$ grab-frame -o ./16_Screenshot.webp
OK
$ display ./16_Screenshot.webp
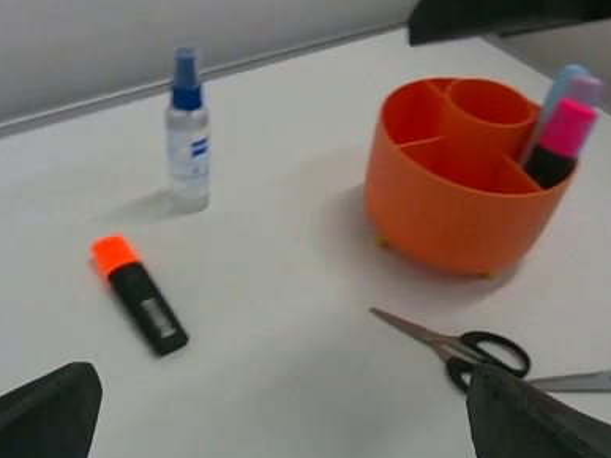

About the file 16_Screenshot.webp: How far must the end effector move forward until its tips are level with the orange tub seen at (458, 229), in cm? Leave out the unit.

22.6

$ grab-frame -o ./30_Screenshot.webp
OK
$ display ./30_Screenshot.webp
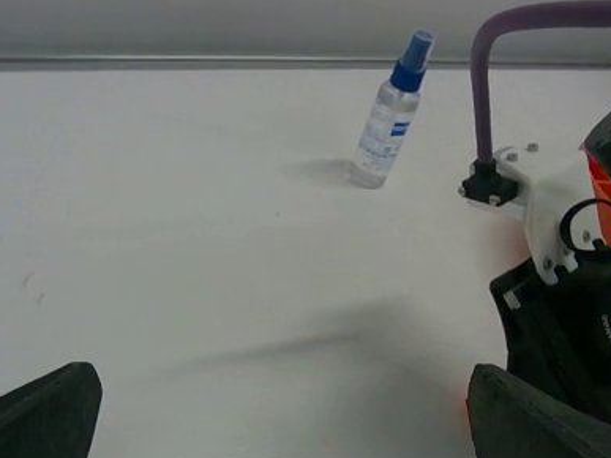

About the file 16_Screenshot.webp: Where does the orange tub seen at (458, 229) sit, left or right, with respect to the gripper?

right

